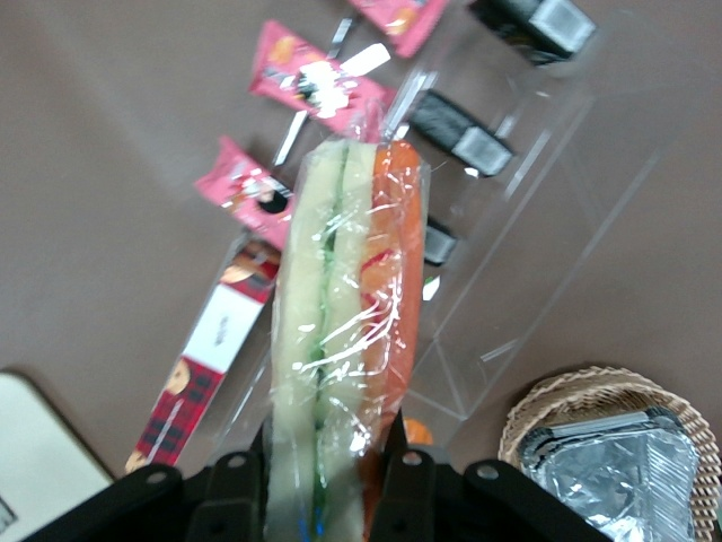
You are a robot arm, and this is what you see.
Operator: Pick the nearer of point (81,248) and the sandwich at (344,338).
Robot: The sandwich at (344,338)
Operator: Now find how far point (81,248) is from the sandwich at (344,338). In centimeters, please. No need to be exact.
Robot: About 45 cm
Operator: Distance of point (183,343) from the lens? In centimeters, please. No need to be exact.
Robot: About 49 cm
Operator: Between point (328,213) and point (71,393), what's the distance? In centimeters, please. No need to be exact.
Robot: About 53 cm
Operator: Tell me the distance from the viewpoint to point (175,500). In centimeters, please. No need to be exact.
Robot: About 10 cm
